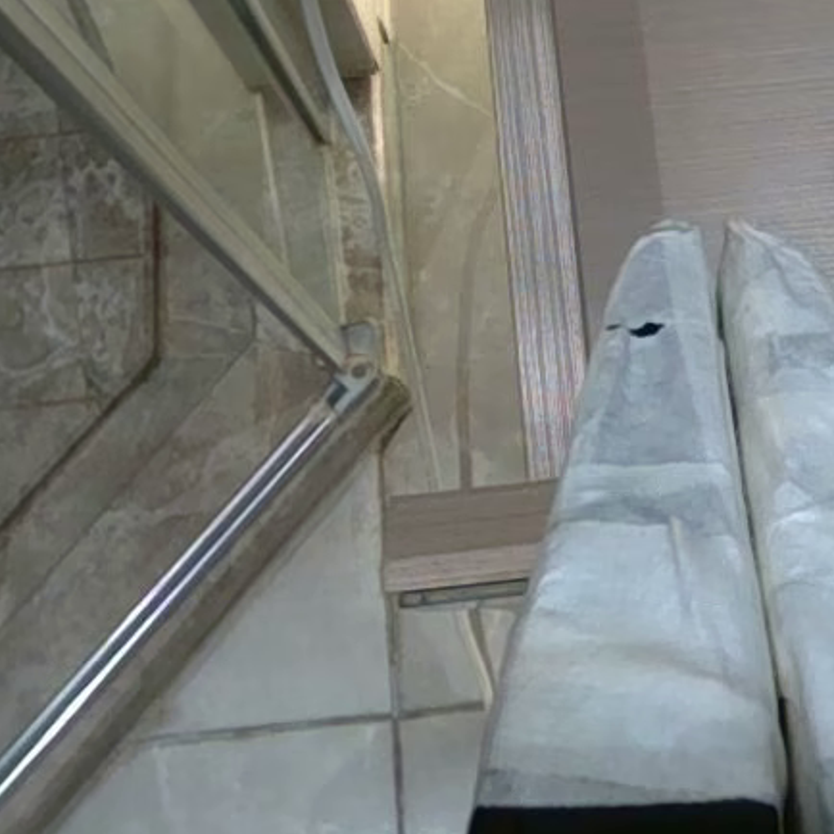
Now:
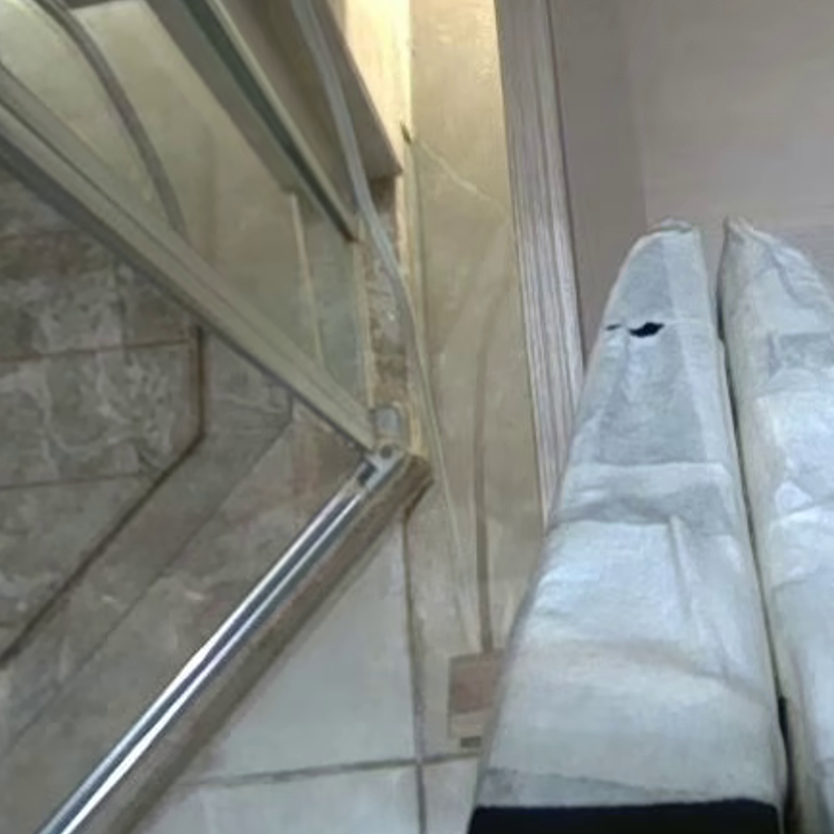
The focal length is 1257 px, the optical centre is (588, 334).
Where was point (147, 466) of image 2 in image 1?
[96, 391]
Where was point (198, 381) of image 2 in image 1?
[154, 300]
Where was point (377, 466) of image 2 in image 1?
[349, 386]
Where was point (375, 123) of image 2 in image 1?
[349, 12]
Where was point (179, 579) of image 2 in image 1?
[129, 512]
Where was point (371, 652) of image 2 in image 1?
[343, 595]
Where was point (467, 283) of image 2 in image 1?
[452, 196]
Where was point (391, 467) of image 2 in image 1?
[363, 388]
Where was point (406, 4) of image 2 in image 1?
out of view
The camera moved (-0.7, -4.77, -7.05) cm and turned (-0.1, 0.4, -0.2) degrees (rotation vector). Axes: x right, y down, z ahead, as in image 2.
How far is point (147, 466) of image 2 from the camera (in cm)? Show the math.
In image 1: (96, 391)
Lens distortion: small
With the camera's turn undone = (96, 391) rotated by (0.1, -0.4, 0.2) degrees = (86, 387)
Disparity in y = 387 - 466 = -79 px
Pixels from centre = 387 - 334 = 53 px
Depth = (focal length * move down - pixels from centre * move ahead) / disparity = (1257 * (-4.77) - 53 * (-7.05)) / (-79) = (-5995.89 - (-373.65)) / (-79) = -5622.24 / (-79) = 71.2 cm
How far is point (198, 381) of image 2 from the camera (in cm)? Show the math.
In image 1: (154, 300)
Lens distortion: small
With the camera's turn undone = (154, 300) rotated by (0.1, -0.4, 0.2) degrees = (144, 296)
Disparity in y = 296 - 381 = -85 px
Pixels from centre = 296 - 334 = -38 px
Depth = (focal length * move down - pixels from centre * move ahead) / disparity = (1257 * (-4.77) - (-38) * (-7.05)) / (-85) = (-5995.89 - 267.9) / (-85) = -6263.79 / (-85) = 73.7 cm
